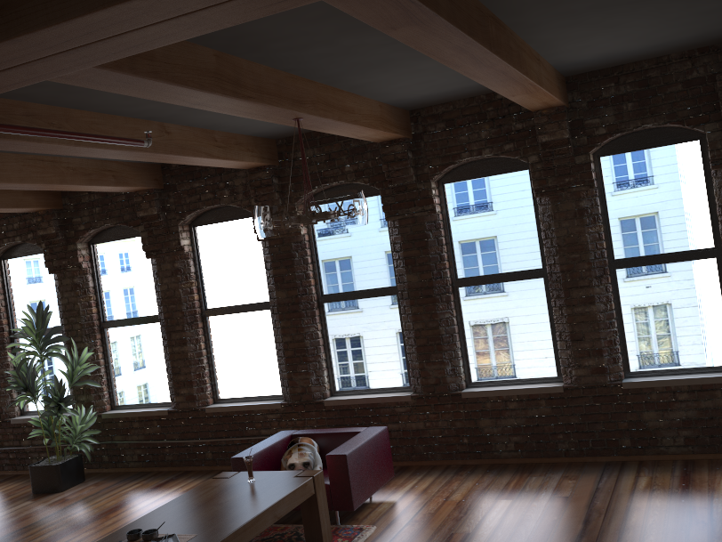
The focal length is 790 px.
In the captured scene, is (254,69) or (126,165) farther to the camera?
(126,165)

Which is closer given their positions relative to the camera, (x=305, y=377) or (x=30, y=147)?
(x=30, y=147)

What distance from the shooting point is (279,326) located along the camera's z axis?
823cm

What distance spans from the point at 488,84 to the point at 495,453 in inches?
144

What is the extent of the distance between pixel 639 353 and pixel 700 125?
6.63ft

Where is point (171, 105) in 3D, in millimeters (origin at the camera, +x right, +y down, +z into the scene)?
(-1401, -1221, 5795)

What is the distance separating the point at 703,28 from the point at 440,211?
2803mm

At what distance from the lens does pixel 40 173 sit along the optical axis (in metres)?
7.06

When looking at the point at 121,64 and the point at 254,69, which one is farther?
the point at 254,69

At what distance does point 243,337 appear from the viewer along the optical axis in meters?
8.62

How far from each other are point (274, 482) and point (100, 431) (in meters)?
3.99

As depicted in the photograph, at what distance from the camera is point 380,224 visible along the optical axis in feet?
25.9

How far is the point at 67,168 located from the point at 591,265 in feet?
16.0

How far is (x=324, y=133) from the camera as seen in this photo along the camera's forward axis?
7800 mm

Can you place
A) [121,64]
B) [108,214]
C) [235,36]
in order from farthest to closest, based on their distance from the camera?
1. [108,214]
2. [235,36]
3. [121,64]

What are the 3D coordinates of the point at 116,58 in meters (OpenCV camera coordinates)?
(-1.04, -0.91, 3.35)

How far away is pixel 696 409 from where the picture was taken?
6642mm

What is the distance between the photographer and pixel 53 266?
938 cm

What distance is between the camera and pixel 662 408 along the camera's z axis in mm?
6747

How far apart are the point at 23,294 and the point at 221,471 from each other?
356 centimetres

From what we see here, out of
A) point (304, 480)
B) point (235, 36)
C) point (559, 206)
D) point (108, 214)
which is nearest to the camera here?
point (235, 36)

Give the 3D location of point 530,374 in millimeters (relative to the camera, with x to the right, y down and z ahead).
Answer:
(1581, 961, 7365)

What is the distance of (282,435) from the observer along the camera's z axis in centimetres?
711
